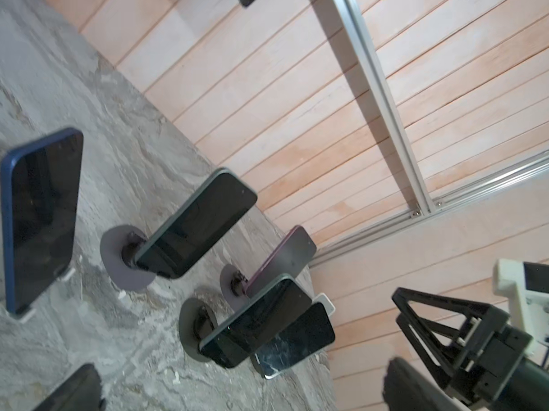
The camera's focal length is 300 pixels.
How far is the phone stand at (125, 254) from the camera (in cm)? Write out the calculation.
True size ≈ 8.1 cm
Edge pixels: (118, 226), (134, 291)
Apparent size = sqrt((134 - 118)^2 + (291 - 226)^2) = 67 px
Depth = focal length * true size / apparent size = 300 * 8.1 / 67 = 36.3 cm
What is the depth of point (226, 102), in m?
0.629
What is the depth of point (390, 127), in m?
0.648
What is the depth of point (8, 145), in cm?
32.3
